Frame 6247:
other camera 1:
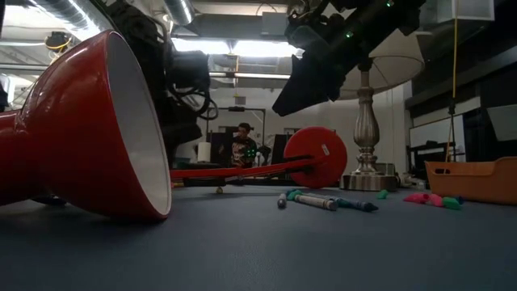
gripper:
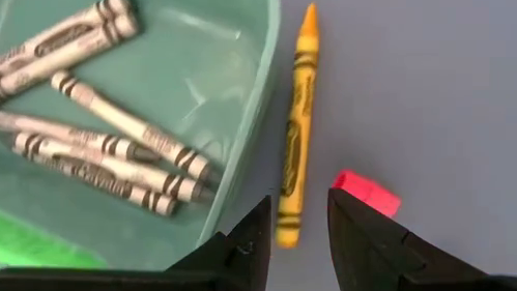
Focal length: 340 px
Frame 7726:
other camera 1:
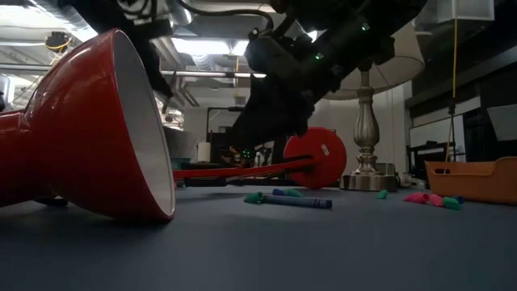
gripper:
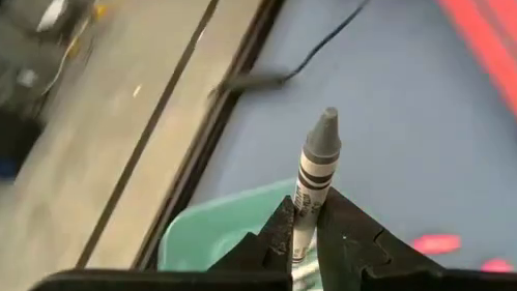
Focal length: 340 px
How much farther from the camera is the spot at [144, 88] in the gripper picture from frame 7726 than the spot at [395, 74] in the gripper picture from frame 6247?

71.6 in

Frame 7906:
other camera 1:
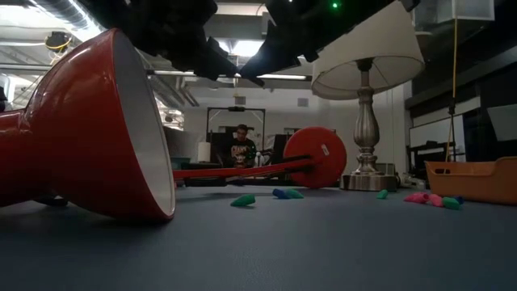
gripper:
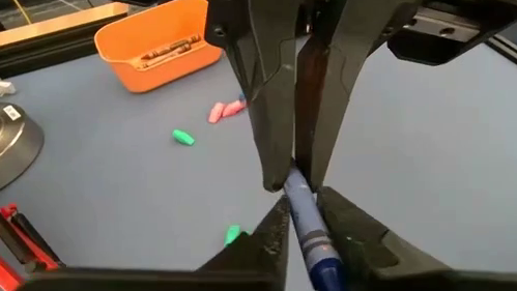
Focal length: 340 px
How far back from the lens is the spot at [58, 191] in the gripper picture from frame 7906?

approx. 13.6 in

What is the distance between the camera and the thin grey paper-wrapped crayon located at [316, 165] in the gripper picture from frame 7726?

approx. 3.1 in

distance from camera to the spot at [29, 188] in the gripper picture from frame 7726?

approx. 82.3 in

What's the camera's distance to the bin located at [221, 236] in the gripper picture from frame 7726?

approx. 12.6 in

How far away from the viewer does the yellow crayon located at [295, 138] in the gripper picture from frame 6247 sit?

approx. 5.0 in

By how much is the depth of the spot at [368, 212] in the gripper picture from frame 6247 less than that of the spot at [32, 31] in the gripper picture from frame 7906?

20.5 in

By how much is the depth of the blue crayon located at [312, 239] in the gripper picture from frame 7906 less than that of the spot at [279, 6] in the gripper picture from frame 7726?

13.4 in

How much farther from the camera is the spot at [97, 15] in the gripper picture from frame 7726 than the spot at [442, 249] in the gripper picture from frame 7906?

94.0 in

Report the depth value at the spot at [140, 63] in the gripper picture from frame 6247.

approx. 5.6 in

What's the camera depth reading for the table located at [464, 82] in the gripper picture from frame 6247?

approx. 4.8 in

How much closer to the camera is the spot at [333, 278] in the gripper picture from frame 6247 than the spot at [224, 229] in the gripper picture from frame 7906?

6.4 in

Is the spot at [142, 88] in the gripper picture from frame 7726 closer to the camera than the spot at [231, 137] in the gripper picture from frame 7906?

no

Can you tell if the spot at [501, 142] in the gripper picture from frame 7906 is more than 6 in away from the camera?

yes

